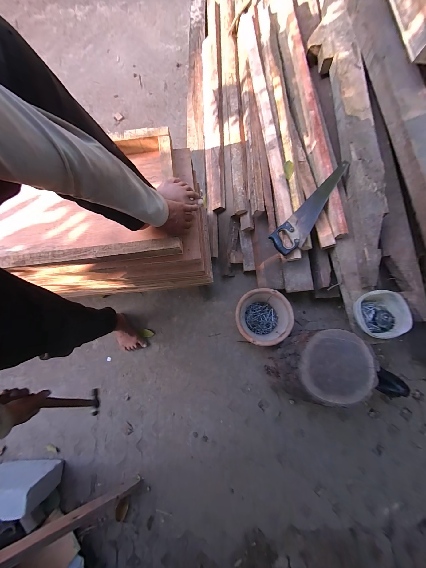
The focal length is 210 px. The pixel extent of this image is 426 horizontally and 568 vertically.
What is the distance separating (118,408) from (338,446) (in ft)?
3.598

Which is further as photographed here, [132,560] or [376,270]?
[132,560]

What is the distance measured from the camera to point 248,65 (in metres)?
1.108

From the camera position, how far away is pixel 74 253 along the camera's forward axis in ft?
1.980

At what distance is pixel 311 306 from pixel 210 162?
97.6 cm

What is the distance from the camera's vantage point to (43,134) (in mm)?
236

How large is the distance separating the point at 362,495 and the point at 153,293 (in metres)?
1.311

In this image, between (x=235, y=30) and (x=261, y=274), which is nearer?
(x=261, y=274)

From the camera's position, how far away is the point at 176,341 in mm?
1098

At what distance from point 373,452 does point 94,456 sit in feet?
4.347

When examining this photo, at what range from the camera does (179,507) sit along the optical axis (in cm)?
93.6

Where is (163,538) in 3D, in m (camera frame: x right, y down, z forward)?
(-0.221, 1.139, 0.929)

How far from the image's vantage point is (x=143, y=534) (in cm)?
92.4

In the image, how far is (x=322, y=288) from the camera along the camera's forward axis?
0.970 m

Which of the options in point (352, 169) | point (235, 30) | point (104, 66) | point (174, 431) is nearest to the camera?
point (352, 169)

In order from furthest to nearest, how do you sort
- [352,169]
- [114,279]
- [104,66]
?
[104,66], [352,169], [114,279]

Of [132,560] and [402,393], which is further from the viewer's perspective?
[132,560]

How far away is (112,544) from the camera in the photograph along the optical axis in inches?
36.23

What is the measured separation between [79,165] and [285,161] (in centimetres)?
98.2

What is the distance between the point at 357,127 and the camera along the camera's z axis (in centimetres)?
90.6

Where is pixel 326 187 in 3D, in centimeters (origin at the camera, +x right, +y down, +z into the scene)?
(48.4, -41.3, 88.2)

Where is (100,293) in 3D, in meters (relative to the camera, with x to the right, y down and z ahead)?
(-0.540, 0.044, 0.999)

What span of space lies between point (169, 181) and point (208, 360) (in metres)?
0.845
